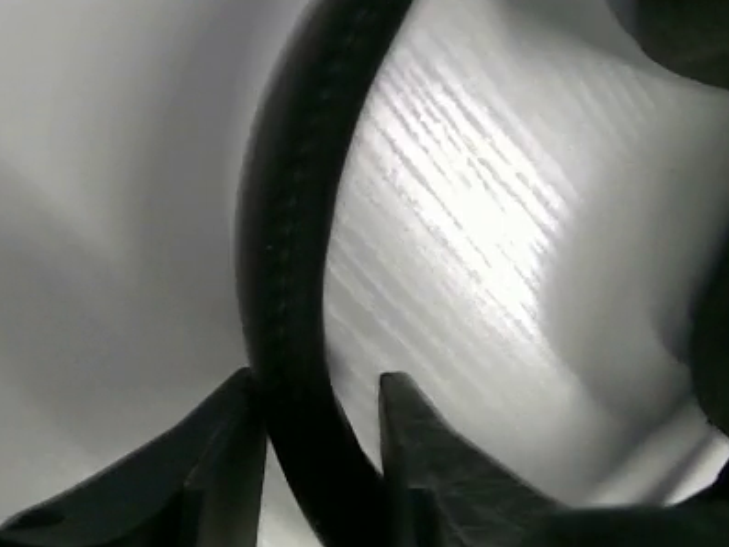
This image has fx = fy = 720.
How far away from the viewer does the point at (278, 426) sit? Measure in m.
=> 0.122 m
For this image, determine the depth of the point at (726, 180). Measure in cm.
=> 18.1 cm
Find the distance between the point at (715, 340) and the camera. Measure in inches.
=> 6.5 in
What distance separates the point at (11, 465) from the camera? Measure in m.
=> 0.144 m
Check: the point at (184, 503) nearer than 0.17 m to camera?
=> yep
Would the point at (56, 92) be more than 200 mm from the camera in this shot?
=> nope
